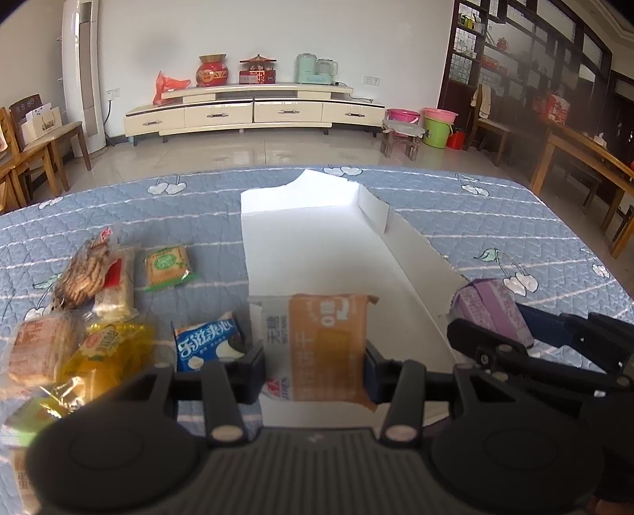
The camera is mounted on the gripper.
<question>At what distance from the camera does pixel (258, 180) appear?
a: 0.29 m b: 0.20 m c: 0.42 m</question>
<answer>c</answer>
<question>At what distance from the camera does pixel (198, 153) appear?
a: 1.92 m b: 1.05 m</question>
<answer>a</answer>
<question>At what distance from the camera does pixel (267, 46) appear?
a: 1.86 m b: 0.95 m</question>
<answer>a</answer>
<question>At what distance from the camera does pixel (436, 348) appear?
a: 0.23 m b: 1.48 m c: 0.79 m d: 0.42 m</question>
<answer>a</answer>
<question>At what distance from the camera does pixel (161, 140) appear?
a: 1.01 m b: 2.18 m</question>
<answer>b</answer>
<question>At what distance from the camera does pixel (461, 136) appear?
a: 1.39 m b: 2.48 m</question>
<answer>b</answer>
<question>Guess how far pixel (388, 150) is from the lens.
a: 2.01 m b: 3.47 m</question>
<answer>a</answer>
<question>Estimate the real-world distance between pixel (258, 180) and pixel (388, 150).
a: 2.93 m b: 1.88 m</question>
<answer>b</answer>
